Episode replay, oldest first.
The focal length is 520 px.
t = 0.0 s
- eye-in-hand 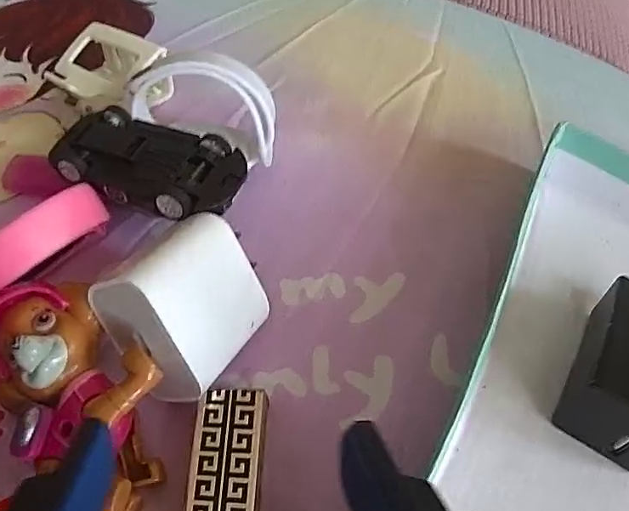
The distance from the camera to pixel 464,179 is 219 mm.
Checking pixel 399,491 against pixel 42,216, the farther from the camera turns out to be pixel 42,216.
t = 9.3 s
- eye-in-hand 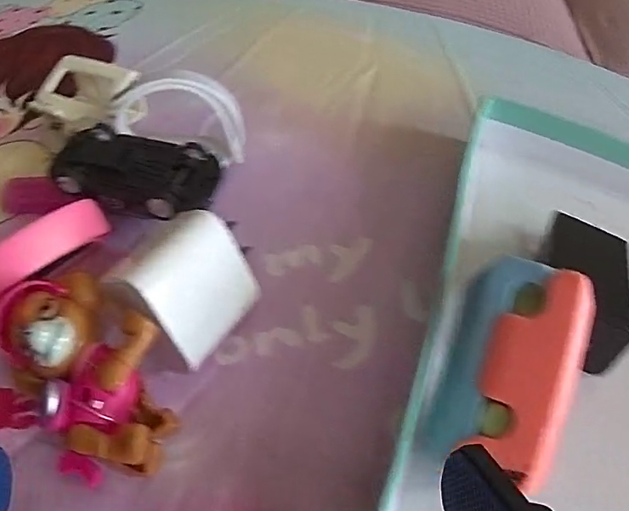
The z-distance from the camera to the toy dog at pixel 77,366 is 153 mm.
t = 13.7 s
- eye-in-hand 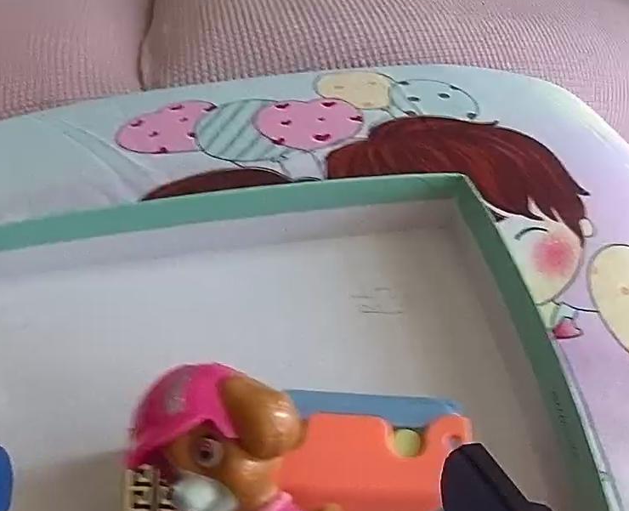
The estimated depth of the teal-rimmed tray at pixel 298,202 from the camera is 217 mm.
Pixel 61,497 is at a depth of 148 mm.
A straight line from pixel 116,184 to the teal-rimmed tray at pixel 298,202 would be 105 mm long.
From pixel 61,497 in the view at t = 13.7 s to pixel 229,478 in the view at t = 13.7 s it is 81 mm.
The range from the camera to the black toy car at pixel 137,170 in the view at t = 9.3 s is 200 mm.
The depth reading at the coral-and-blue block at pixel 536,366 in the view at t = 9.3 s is 145 mm.
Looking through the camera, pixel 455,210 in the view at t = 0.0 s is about 209 mm away.
